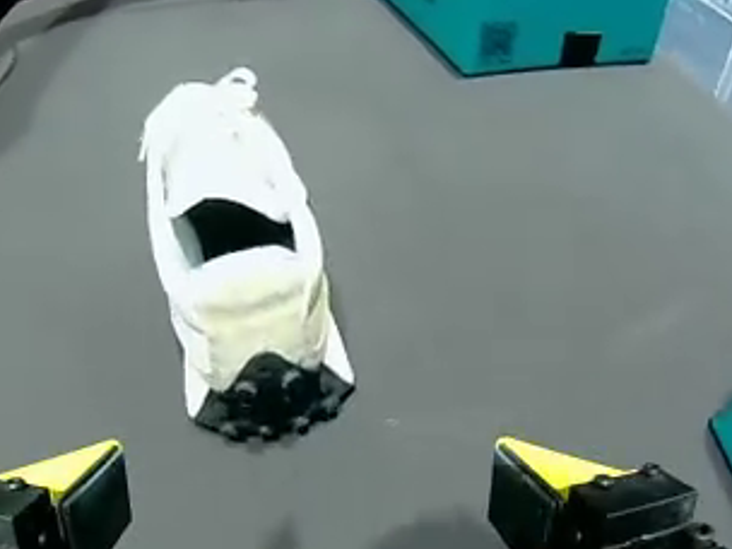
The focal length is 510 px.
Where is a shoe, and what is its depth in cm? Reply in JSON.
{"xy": [241, 258], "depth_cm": 19.4}
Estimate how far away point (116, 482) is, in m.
0.111
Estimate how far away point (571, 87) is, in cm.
47.6
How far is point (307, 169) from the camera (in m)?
0.406
